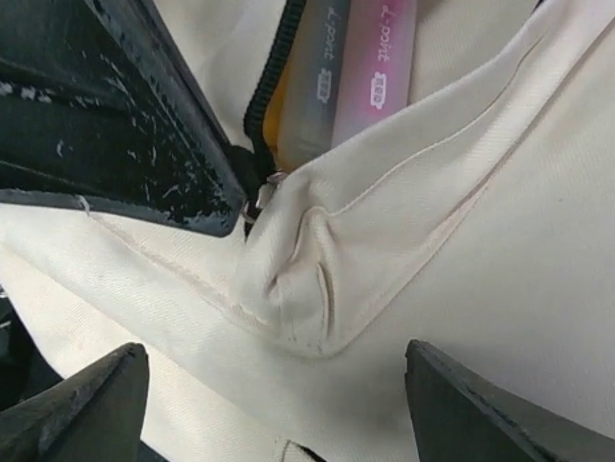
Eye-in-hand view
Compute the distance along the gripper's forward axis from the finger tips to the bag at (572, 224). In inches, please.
1.1 in
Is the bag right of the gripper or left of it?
right
